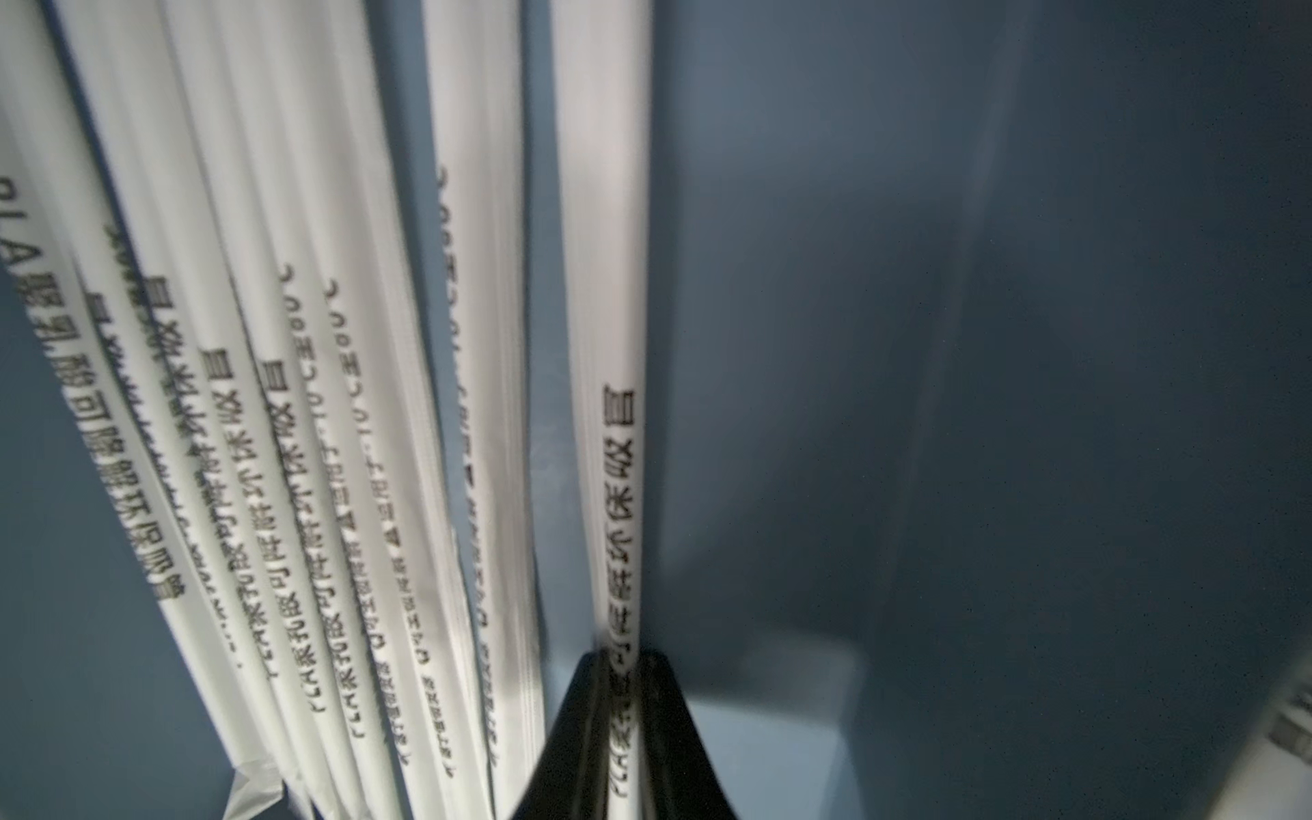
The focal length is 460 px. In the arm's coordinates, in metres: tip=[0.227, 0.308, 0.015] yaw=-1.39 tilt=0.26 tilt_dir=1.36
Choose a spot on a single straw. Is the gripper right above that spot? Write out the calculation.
Single straw: at (603, 284)
Where the gripper would land: (640, 674)
Offset right in the image ≈ -0.005 m
Offset up in the image ≈ 0.073 m
Image right, in the arm's axes = (cos(yaw), sin(yaw)) = (cos(-1.39), sin(-1.39)) = (0.180, -0.984)
Image up, in the arm's axes = (-sin(yaw), cos(yaw)) = (0.984, 0.180)
Move = offset right × image right + offset up × image up = -0.005 × (0.180, -0.984) + 0.073 × (0.984, 0.180) = (0.071, 0.018) m
Goal = tip + move = (0.227, 0.308) + (0.071, 0.018) = (0.298, 0.326) m
Length of the move = √(0.071² + 0.018²) = 0.073 m
Lined up (within 0.02 m)? 0.073 ≥ 0.02, so no
